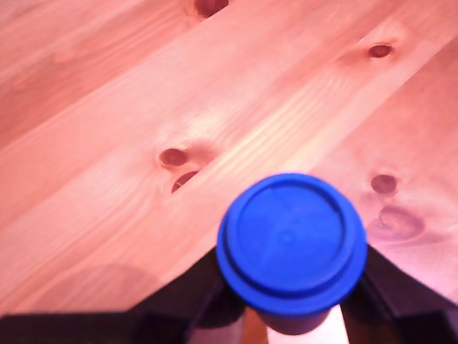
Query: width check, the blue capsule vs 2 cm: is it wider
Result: Yes
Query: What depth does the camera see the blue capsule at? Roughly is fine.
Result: Around 8 cm
